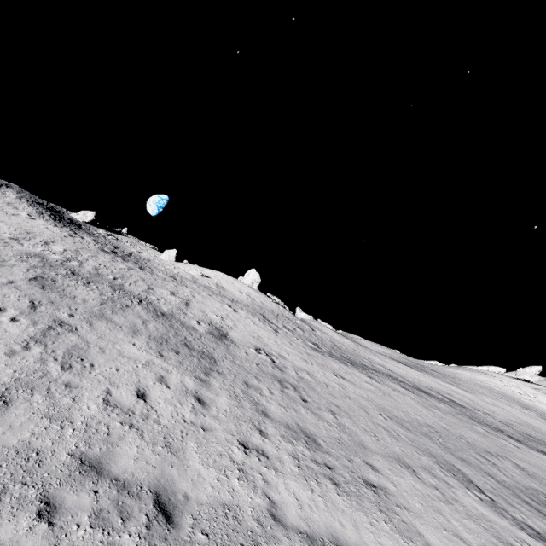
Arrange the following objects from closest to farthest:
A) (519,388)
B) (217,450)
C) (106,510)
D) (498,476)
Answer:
1. (106,510)
2. (217,450)
3. (498,476)
4. (519,388)

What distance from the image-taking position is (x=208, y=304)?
2542 cm

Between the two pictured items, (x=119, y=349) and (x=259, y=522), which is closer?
(x=259, y=522)

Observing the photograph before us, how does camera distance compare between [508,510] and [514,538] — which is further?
[508,510]

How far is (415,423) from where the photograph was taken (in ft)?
50.4

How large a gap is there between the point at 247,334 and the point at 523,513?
16.0 meters

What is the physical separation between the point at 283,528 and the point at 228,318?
1784cm

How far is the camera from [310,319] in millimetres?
51125

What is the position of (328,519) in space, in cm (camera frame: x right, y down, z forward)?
(136, 601, 664)

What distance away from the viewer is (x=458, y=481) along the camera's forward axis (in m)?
10.8

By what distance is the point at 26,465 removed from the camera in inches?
206

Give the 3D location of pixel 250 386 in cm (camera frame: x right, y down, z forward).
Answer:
(-101, 507, 1225)

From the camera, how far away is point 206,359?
1328 centimetres

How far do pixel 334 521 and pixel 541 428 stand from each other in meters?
39.4

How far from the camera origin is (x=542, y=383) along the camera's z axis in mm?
72438

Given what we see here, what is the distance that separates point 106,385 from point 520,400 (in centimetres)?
6042

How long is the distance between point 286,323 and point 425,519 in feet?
81.6

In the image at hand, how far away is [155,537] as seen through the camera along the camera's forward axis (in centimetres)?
480

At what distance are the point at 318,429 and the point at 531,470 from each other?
13.9 m

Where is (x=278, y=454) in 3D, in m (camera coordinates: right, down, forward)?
(0.17, 5.55, 8.36)

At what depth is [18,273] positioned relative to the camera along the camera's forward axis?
15.0m

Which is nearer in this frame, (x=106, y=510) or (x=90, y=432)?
(x=106, y=510)

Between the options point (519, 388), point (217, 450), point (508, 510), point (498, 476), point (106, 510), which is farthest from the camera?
point (519, 388)
